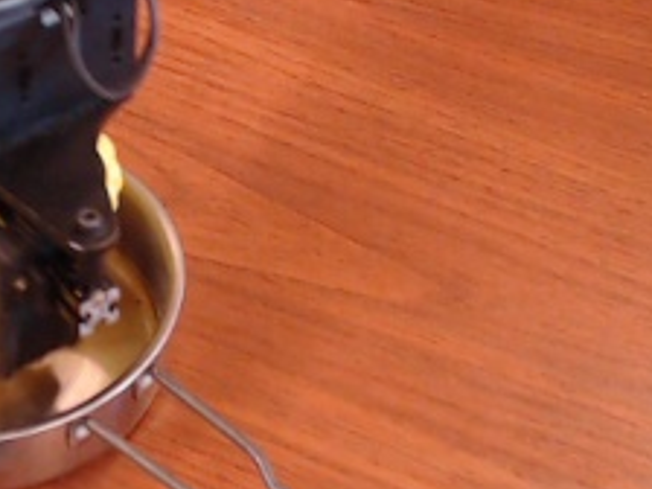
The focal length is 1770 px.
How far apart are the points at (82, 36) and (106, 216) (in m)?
0.041
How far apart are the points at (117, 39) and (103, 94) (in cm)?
1.5
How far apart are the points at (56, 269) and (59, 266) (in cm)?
0.1
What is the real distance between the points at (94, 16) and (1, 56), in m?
0.024
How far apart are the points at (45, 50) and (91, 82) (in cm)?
1.9
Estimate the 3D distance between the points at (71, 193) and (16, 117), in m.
0.022
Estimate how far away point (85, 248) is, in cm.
37.3
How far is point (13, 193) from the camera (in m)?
0.382
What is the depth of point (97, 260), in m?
0.382
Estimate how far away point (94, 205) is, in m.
0.381
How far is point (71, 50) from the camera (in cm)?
38.8
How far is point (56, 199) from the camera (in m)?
0.381
